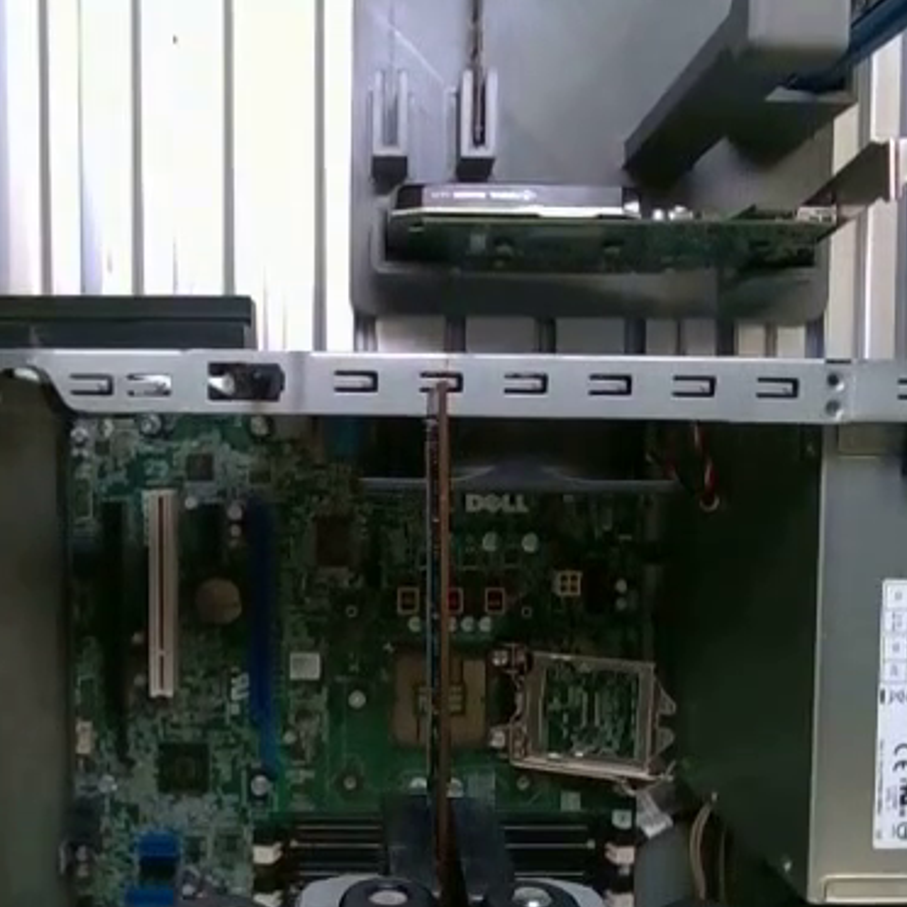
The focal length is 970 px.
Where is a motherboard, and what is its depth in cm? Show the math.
Pixel: (247, 618)
Opposite edges: (71, 679), (654, 679)
Size in pixels = 654 - 71 = 583 px
Physical size ≈ 24.3 cm
Distance from the camera = focal length · physical size / size in pixels = 970 · 24.3 / 583 = 40.4 cm
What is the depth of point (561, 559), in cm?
40.8
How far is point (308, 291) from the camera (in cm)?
41.3
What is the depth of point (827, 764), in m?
0.27
